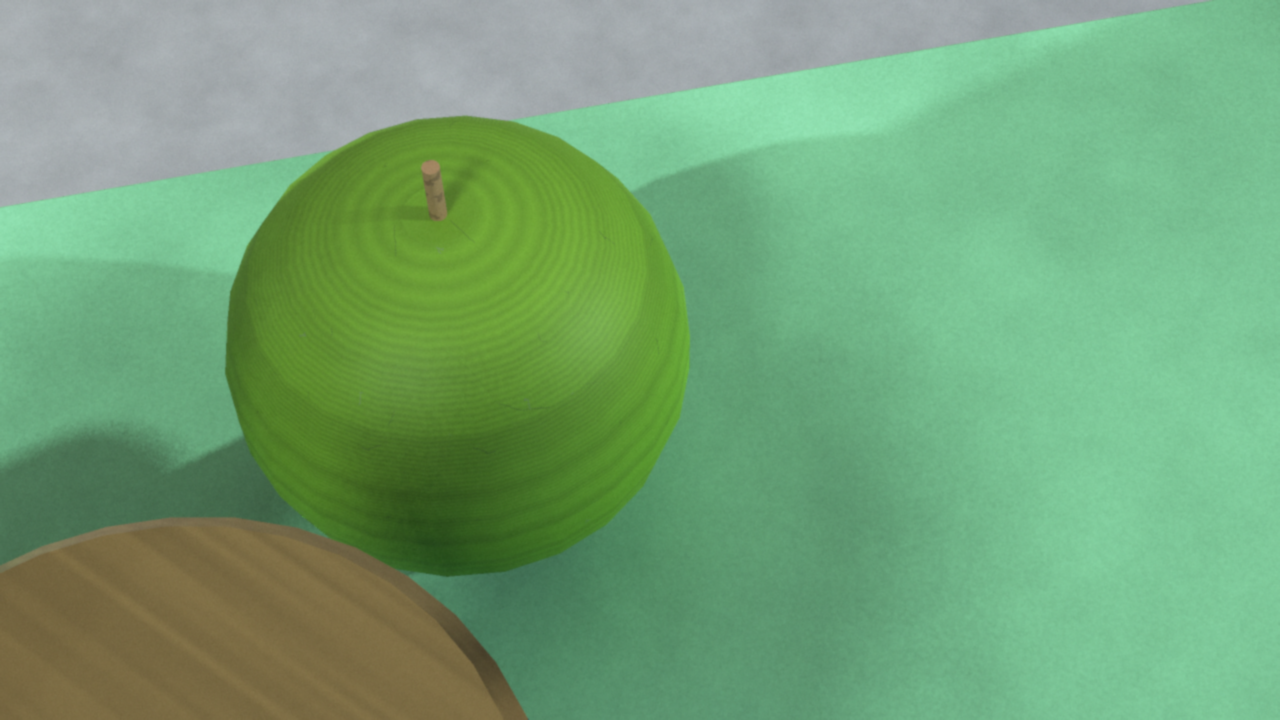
From the spot at pixel (341,533), how far is the spot at pixel (671,251)? Measure in cm. A rough figure will do.
approximately 9 centimetres
What's the camera's distance to the spot at pixel (880,71)? Measure in cm. A rough figure will do.
approximately 36 centimetres
For this image, determine the depth of the spot at pixel (1036,626). Measure in cm. A rough figure will do.
approximately 29 centimetres
What distance separates the spot at pixel (341,533) from the camera? Measure in cm. A rough figure will do.
approximately 27 centimetres
What depth would a depth sensor at the camera report for the spot at pixel (541,400)? Measure in cm. A rough figure will do.
approximately 26 centimetres
